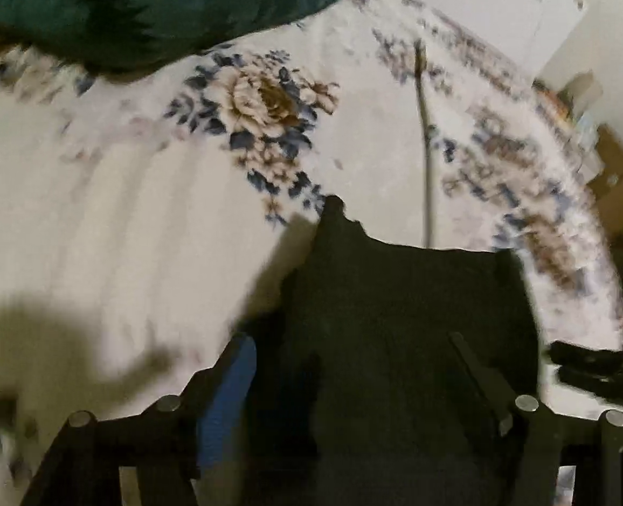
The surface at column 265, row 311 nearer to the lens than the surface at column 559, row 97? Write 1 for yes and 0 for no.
1
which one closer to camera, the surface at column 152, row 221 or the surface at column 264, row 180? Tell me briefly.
The surface at column 152, row 221 is nearer the lens.
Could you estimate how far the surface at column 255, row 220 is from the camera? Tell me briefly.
25.0 centimeters or so.
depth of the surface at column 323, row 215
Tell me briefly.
It's about 27.5 centimeters away.
